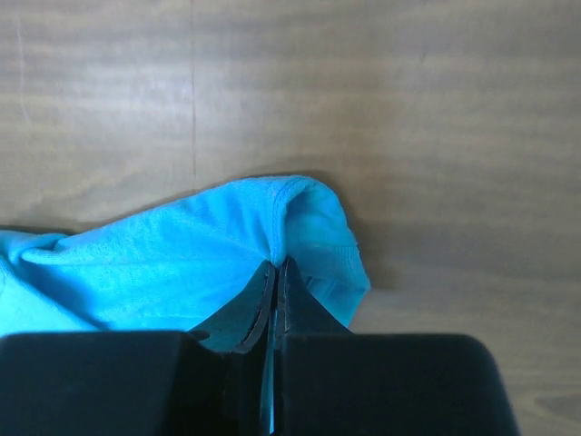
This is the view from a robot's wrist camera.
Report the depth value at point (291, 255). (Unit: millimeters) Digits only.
148

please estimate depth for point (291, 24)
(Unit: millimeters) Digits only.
126

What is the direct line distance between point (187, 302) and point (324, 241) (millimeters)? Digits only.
70

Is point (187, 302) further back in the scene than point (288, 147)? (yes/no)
yes

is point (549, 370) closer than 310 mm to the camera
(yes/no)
yes

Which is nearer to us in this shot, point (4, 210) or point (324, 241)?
point (324, 241)

